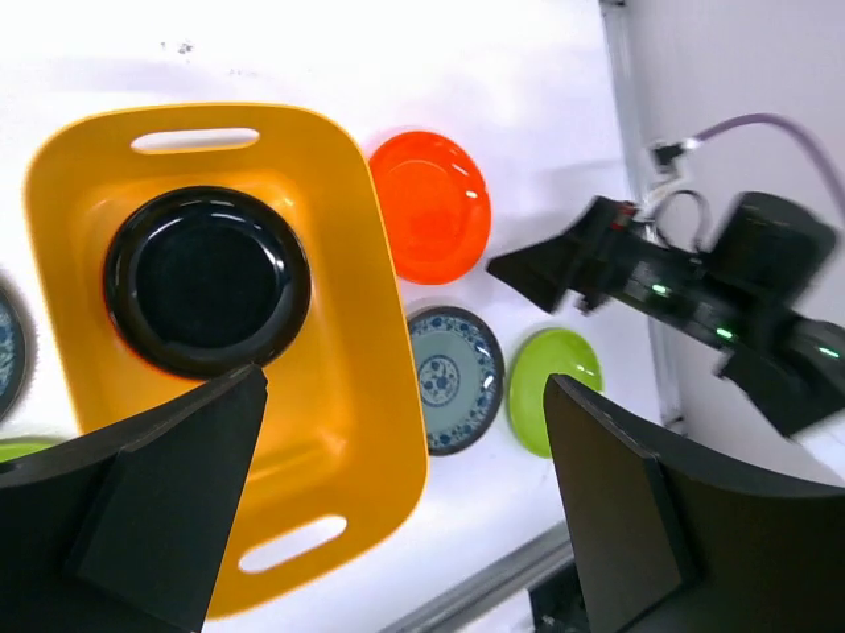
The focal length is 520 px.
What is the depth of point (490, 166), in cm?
56.5
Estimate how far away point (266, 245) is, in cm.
41.3
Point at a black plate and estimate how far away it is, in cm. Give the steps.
Position in the image: (206, 277)
Edge pixels: (109, 305), (304, 255)
Apparent size = √((304 - 109)² + (305 - 255)²) = 201 px
Actual size ≈ 14.7 cm
Distance = focal length · actual size / apparent size = 520 · 14.7 / 201 = 38.0 cm
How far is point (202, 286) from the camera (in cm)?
39.5
